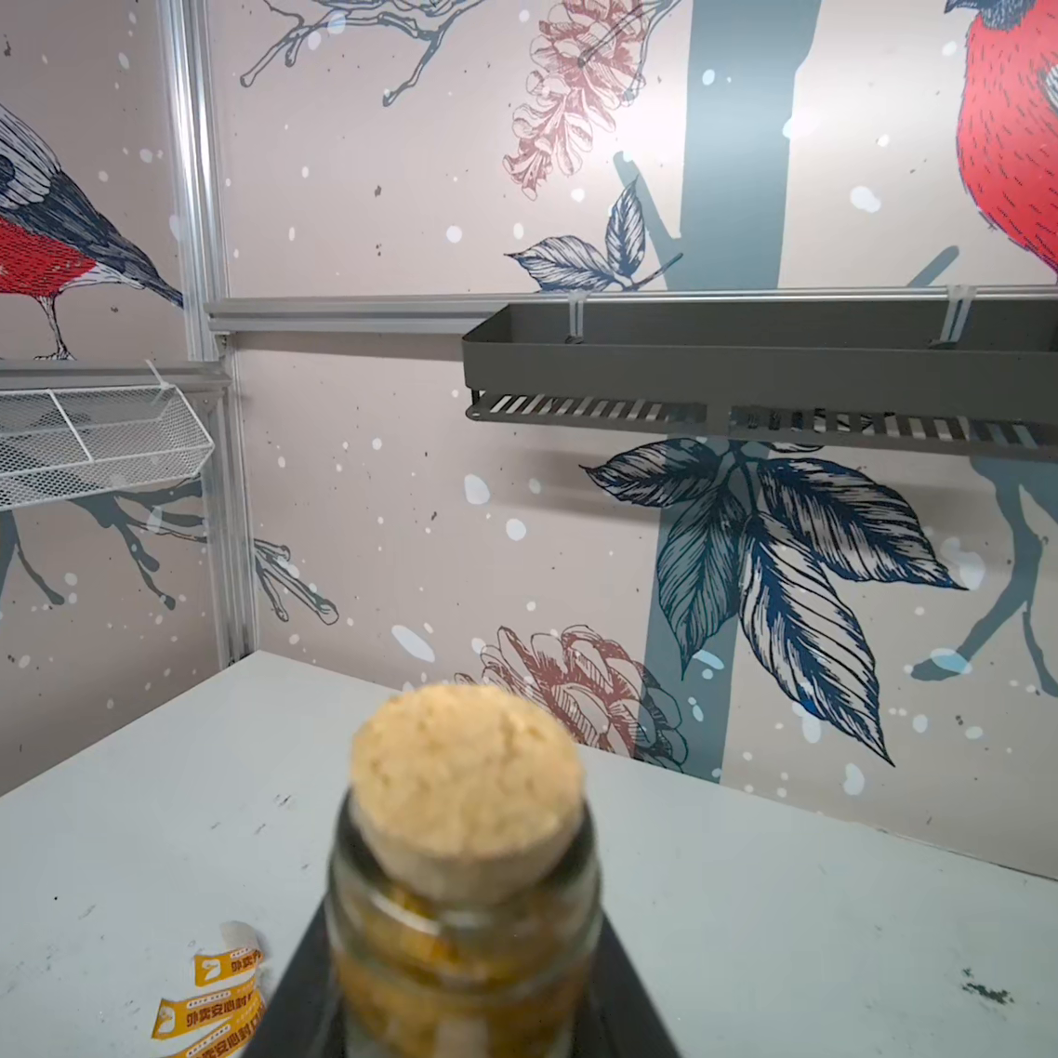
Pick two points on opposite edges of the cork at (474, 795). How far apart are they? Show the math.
True size ≈ 2.2 cm
Opposite edges: (350, 795), (586, 795)
Size in pixels = 586 - 350 = 236 px
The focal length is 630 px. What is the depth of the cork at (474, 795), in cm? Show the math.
Distance = focal length · true size / size in pixels = 630 · 2.2 / 236 = 5.9 cm
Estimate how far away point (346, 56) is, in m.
0.650
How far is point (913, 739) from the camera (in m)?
0.565
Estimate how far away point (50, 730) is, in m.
0.678
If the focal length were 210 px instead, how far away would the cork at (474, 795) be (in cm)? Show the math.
Distance = focal length · true size / size in pixels = 210 · 2.2 / 236 = 2.0 cm
